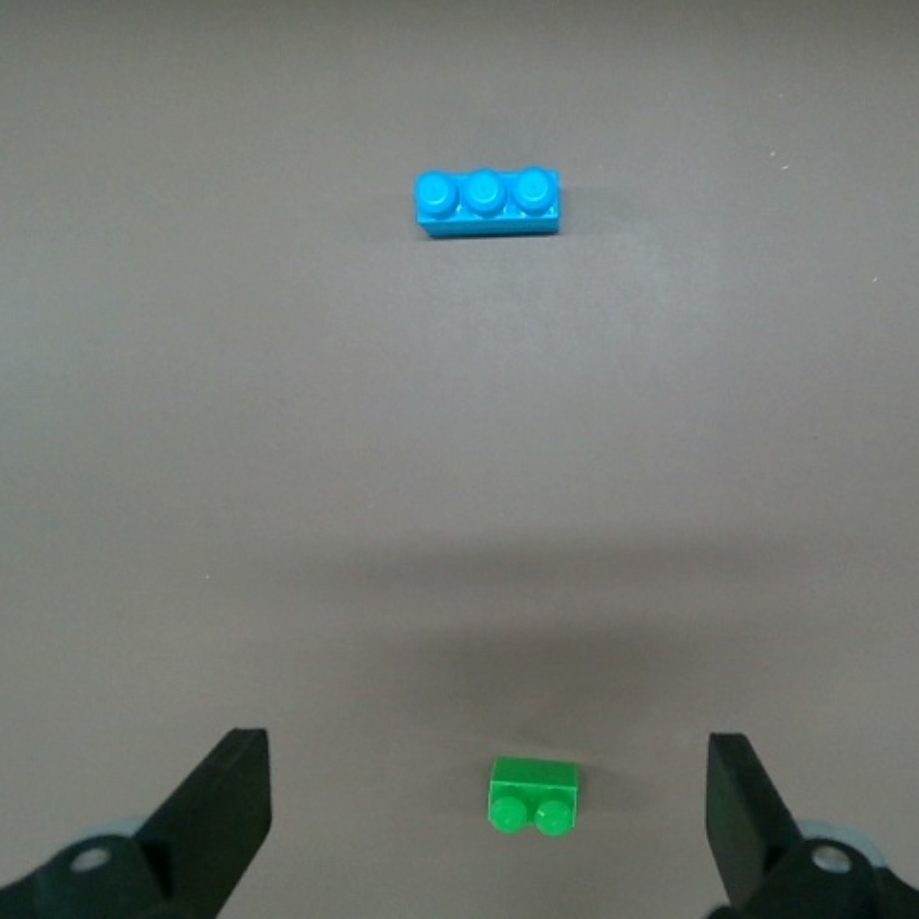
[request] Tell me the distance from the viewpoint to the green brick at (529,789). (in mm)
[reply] About 523 millimetres from the camera.
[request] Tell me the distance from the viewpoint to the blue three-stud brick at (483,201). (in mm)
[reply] About 471 millimetres from the camera.
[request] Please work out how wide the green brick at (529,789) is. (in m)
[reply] 0.044 metres or so.
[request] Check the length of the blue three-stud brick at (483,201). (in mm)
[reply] It comes to about 91 millimetres.
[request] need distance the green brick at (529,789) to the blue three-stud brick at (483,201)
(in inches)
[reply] approx 15.8 inches
